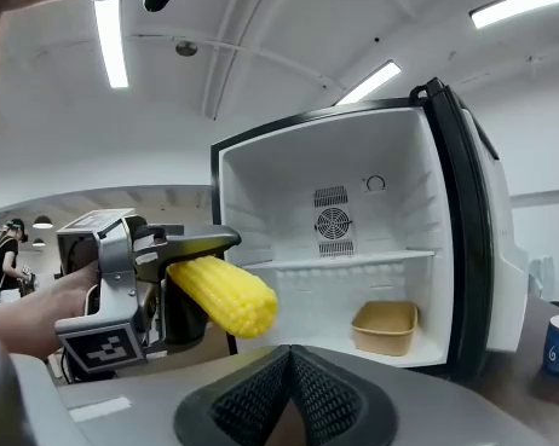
The estimated depth of point <225, 128> from the camera is 290.1cm.
A straight line from point <288, 109> to point <225, 128> would be 108.1cm long.
The distance of point <309, 332> from point <251, 96> is about 312.0cm.
In this image, the depth of point <309, 332> is roughly 36.7cm.
Out of point <155, 323> and point <288, 109>, the one further from the camera is point <288, 109>.
